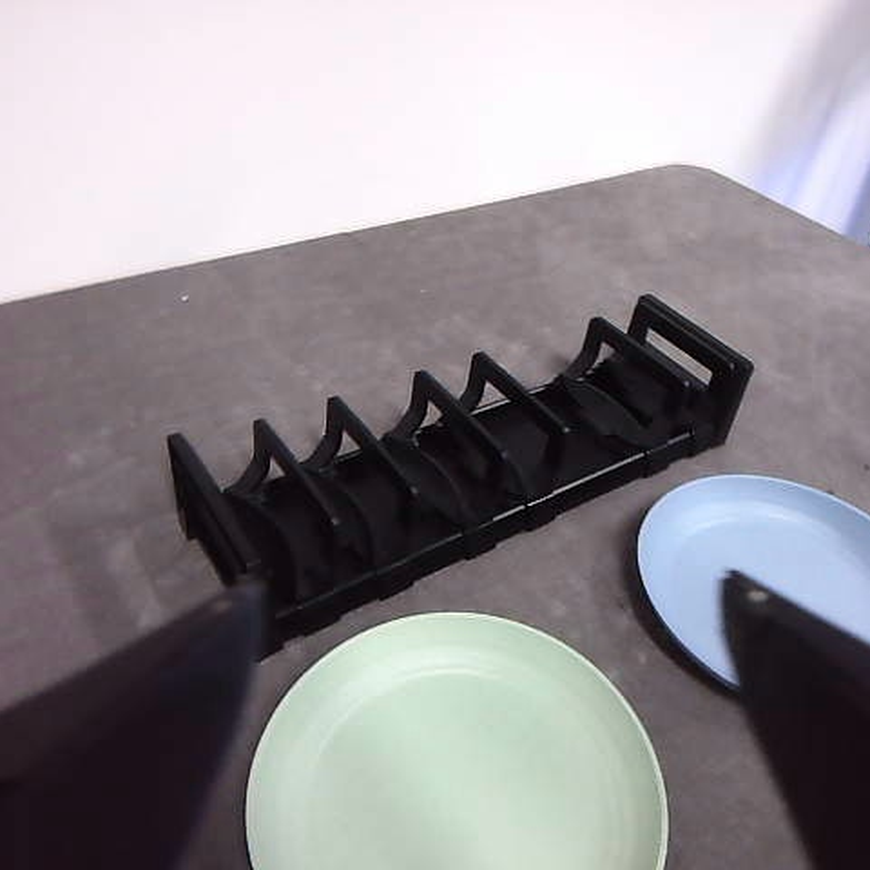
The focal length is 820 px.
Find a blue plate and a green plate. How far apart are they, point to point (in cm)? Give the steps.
Blue plate: pixel (814, 548), depth ≈ 57.8 cm
Green plate: pixel (455, 742), depth ≈ 43.2 cm
Gap in the image plane ≈ 25.8 cm
Depth gap = 57.8 - 43.2 = 14.6 cm
Total distance = √(gap in the image plane² + depth gap²) = √(25.8² + 14.6²) = 29.6 cm
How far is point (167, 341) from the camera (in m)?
0.67
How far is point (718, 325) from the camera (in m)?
0.80
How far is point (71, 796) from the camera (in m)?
0.08
